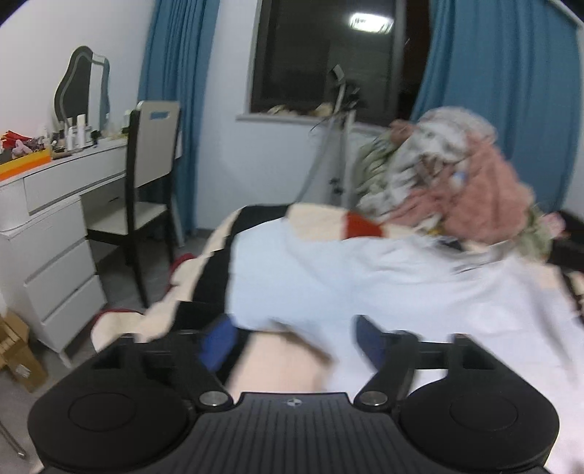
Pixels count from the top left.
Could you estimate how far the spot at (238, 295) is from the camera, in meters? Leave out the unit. 0.29
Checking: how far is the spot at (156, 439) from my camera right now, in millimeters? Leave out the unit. 42
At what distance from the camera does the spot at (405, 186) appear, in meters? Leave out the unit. 1.08
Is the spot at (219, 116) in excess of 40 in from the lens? Yes.
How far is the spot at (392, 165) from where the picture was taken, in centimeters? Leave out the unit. 111
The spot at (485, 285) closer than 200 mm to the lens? No.
